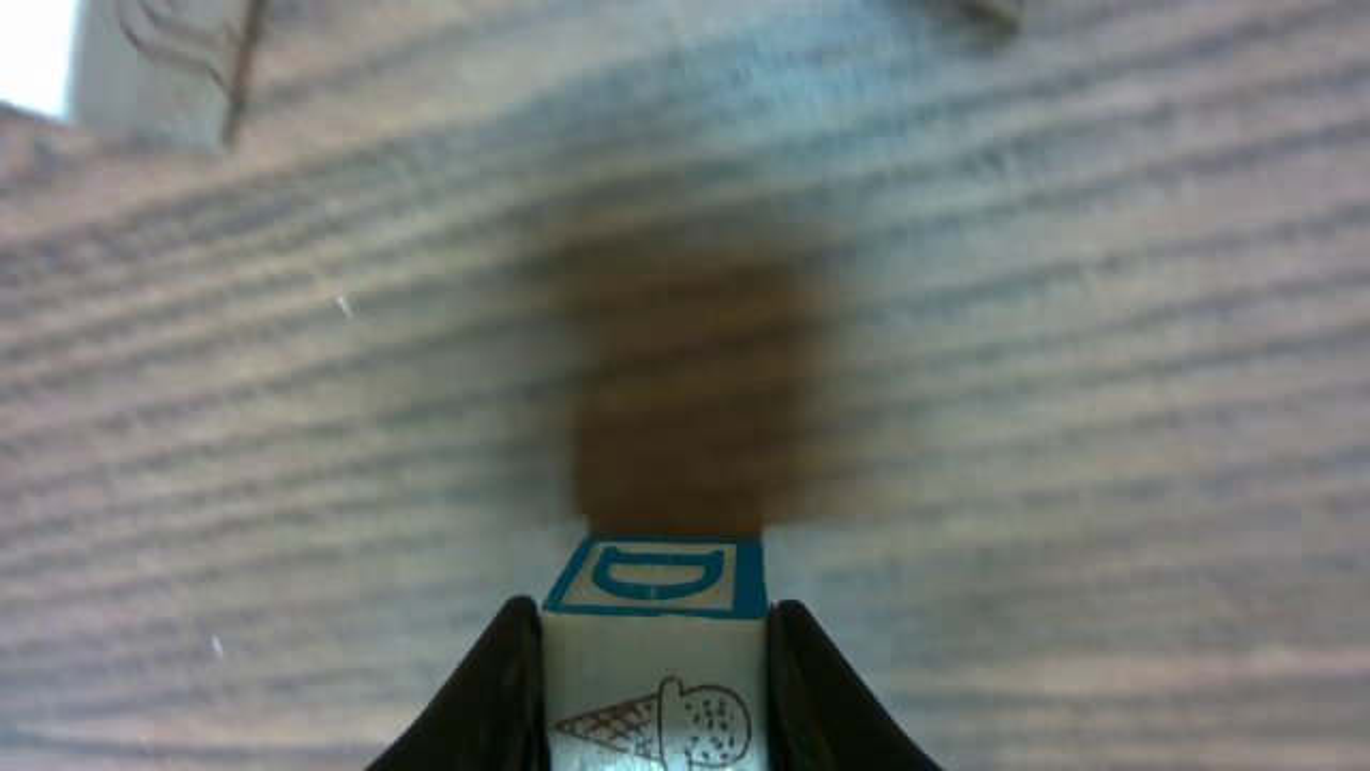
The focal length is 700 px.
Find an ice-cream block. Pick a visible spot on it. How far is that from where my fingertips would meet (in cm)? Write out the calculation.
Where the fingertips would meet: pixel (677, 638), depth ~ 9.5 cm
Ice-cream block: pixel (653, 611), depth ~ 8.4 cm
Ahead = object depth - fingertip depth = 8.4 - 9.5 = -1.1 cm
Right of the fingertips ~ -0.3 cm
Down from the fingertips ~ -0.7 cm
Straight-line distance = sqrt(ahead**2 + right**2 + down**2) = sqrt((-1.1)**2 + (-0.3)**2 + (-0.7)**2) = 1.3 cm
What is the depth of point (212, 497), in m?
0.121
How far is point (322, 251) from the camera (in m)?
0.112
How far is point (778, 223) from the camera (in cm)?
10.7
